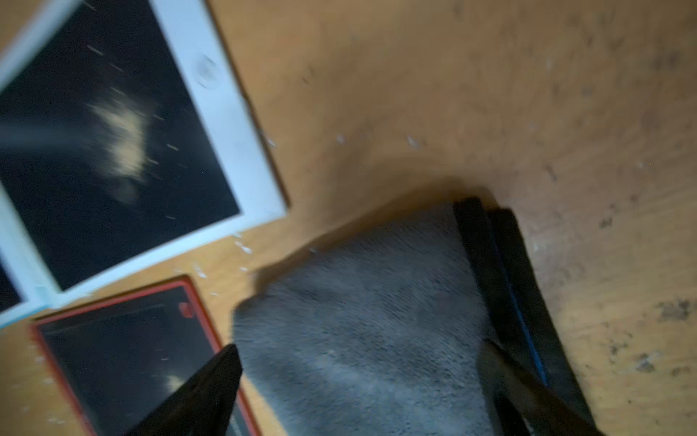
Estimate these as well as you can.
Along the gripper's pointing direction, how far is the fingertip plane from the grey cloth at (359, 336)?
Close to 0.9in.
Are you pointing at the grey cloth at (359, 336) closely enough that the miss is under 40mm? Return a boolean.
true
